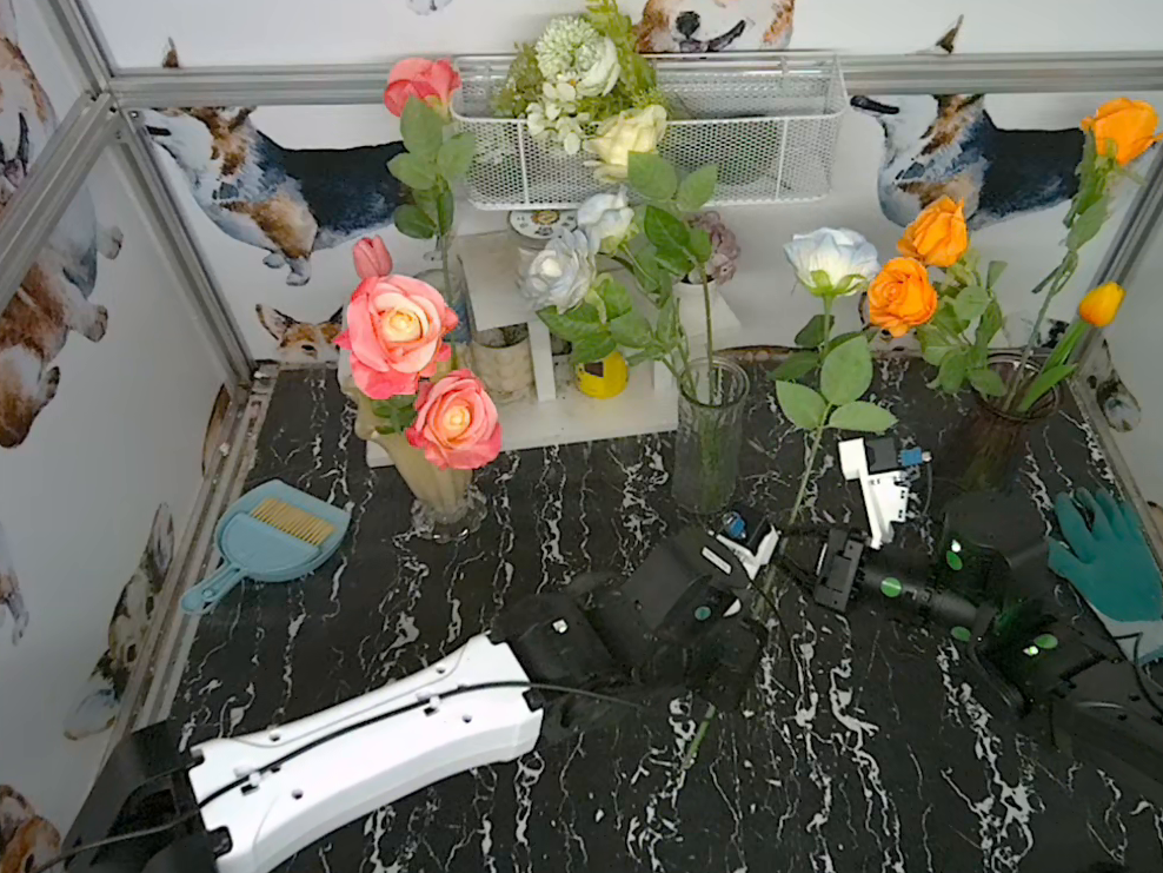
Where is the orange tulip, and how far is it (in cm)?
(1102, 303), 85.7 cm
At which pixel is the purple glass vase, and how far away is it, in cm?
(998, 422), 91.8 cm
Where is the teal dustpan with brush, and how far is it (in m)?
(273, 531), 1.046 m
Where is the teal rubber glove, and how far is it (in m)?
(1102, 529), 1.037 m
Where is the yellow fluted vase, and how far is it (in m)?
(446, 509), 1.040 m
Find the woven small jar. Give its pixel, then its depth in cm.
(503, 356), 113.6 cm
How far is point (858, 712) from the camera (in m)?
0.914
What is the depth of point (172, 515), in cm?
108.9
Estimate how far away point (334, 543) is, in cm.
105.0
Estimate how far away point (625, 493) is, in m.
1.100
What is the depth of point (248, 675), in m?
0.950
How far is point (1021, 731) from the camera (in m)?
0.617
